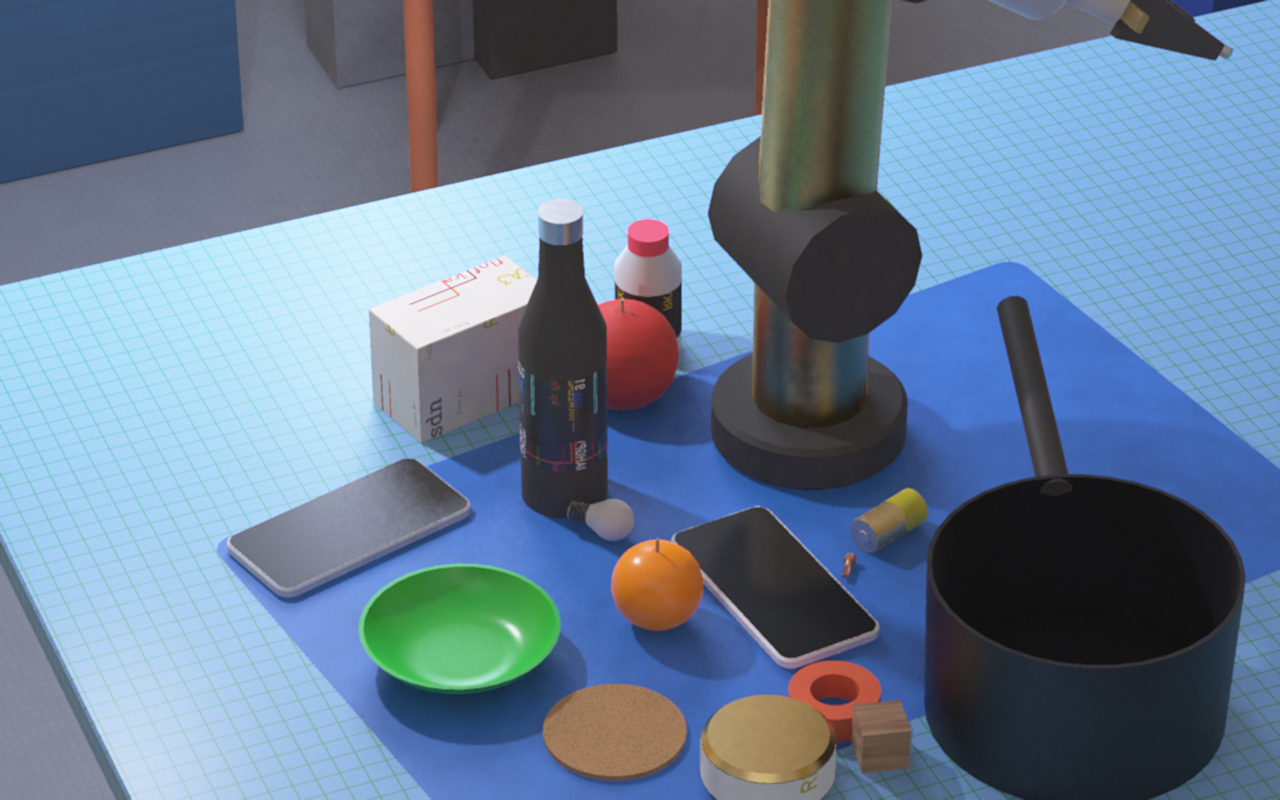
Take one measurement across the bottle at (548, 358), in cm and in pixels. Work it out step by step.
Actual size ~ 5.9 cm
Edge pixels: (518, 359), (606, 357)
Size in the image = sqrt((606 - 518)**2 + (359 - 357)**2) = 88 px
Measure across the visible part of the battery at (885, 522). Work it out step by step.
Actual size ~ 5.6 cm
Edge pixels: (855, 541), (923, 500)
Size in the image = sqrt((923 - 855)**2 + (541 - 500)**2) = 79 px
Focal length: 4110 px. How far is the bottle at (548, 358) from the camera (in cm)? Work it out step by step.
Distance = focal length * actual size / size in the image = 4110 * 5.9 / 88 = 275.6 cm
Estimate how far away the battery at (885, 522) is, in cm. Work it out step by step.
Distance = focal length * actual size / size in the image = 4110 * 5.6 / 79 = 291.3 cm
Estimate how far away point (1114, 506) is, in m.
2.674
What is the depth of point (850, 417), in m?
2.855
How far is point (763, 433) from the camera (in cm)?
284.2
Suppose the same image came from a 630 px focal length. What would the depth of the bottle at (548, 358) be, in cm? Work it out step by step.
Distance = focal length * actual size / size in the image = 630 * 5.9 / 88 = 42.2 cm
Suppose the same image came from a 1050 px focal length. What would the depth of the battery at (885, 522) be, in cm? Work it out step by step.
Distance = focal length * actual size / size in the image = 1050 * 5.6 / 79 = 74.4 cm
